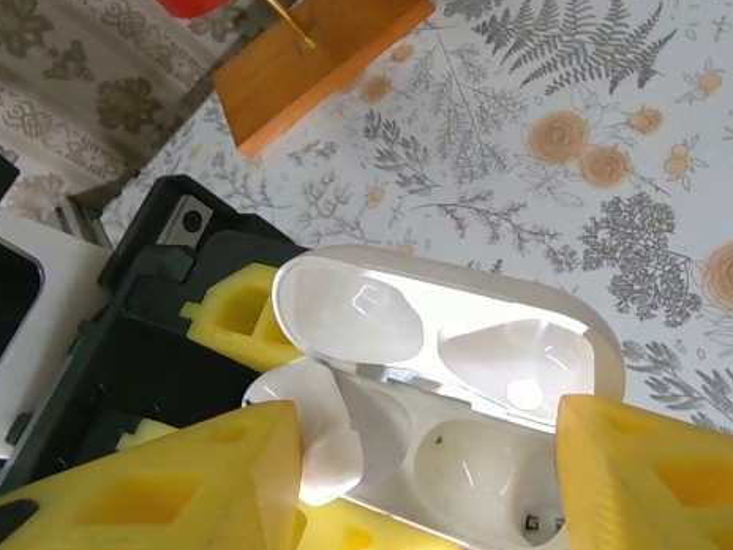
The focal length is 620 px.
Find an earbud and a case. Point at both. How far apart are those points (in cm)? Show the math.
Earbud: pixel (308, 432), depth ≈ 9.7 cm
Case: pixel (435, 440), depth ≈ 9.8 cm
Gap across the image ≈ 2.0 cm
Depth gap = 9.8 - 9.7 = 0.1 cm
Total distance = √(gap across the image² + depth gap²) = √(2.0² + 0.1²) = 2.0 cm
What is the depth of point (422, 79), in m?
0.50
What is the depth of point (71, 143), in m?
0.66
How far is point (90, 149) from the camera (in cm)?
67.4
